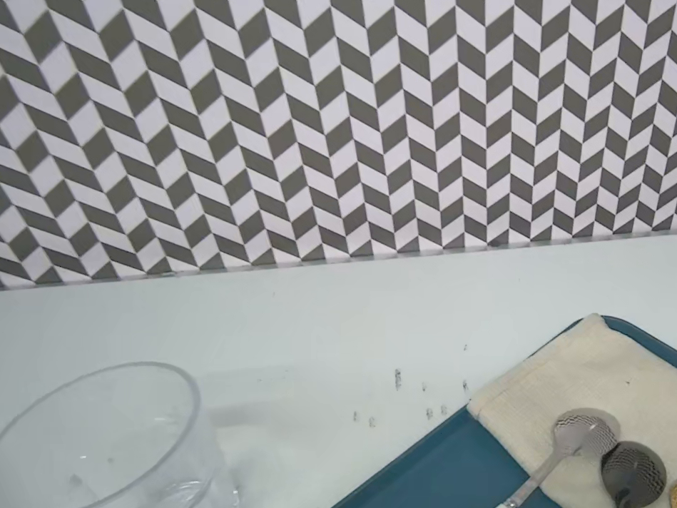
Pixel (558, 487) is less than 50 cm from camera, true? Yes.
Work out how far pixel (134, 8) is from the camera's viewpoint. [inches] 18.1 in.
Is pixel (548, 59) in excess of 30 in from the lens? No.
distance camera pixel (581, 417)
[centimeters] 28.5 cm.
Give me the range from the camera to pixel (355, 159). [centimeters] 50.2 cm.
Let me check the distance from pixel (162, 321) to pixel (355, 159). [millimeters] 224 mm.
